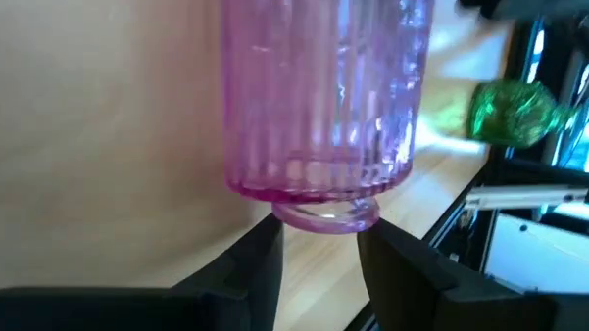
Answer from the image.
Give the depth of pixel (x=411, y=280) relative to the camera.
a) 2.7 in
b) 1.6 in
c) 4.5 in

a

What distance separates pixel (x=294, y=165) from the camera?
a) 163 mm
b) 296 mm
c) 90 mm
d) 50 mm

c

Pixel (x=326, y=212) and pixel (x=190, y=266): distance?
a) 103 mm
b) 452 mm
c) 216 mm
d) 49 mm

d

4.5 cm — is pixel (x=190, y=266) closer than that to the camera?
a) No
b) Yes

a

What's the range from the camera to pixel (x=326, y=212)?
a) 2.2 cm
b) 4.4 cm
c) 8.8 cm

c

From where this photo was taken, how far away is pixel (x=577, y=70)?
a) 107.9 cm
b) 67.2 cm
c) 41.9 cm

c

